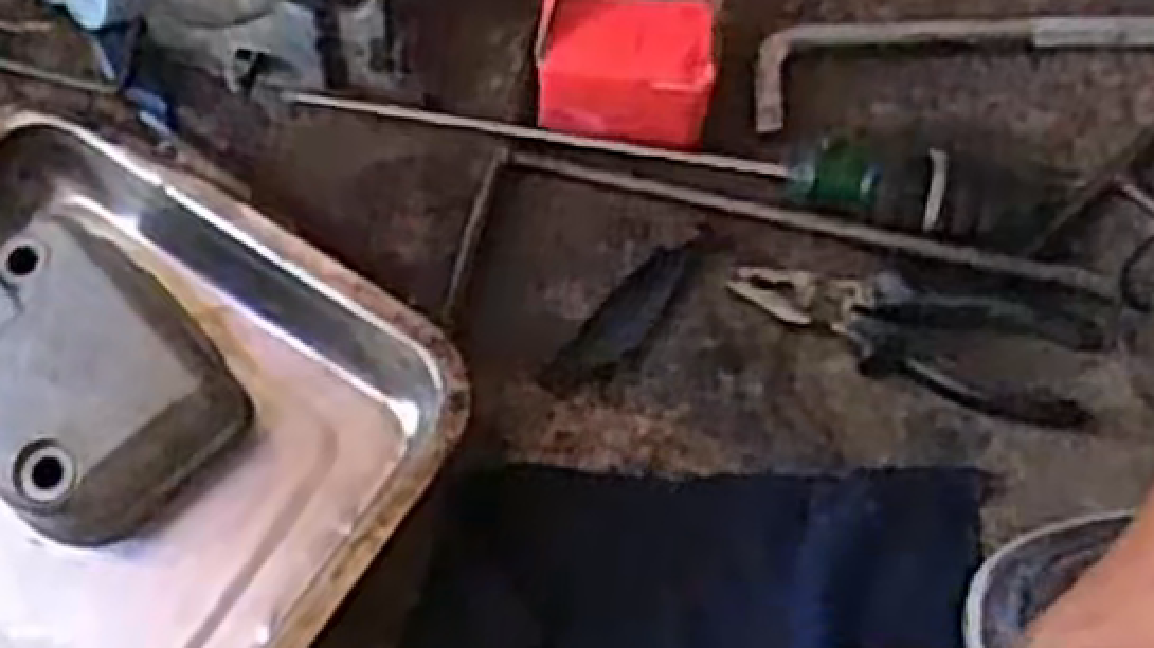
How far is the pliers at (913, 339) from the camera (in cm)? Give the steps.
Opposite edges: (732, 270), (1098, 351)
Actual span across the view ≈ 16.2 cm
Span in pixels = √((1098 − 732)² + (351 − 270)²) = 375 px
Focal length ≈ 1590 px
Distance = focal length × actual span / span in pixels = 1590 × 16.2 / 375 = 68.7 cm
